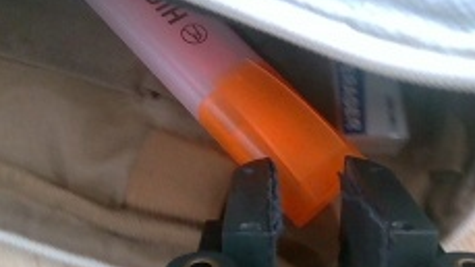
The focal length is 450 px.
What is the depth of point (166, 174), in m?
0.122
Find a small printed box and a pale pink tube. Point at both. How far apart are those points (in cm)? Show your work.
Small printed box: pixel (370, 108), depth ~ 12.3 cm
Pale pink tube: pixel (245, 98), depth ~ 9.7 cm
Difference across the image ~ 3.3 cm
Depth difference = 12.3 - 9.7 = 2.6 cm
Straight-line distance = sqrt(difference across the image**2 + depth difference**2) = sqrt(3.3**2 + 2.6**2) = 4.2 cm
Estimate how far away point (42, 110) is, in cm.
13.3
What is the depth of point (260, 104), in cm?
9.7
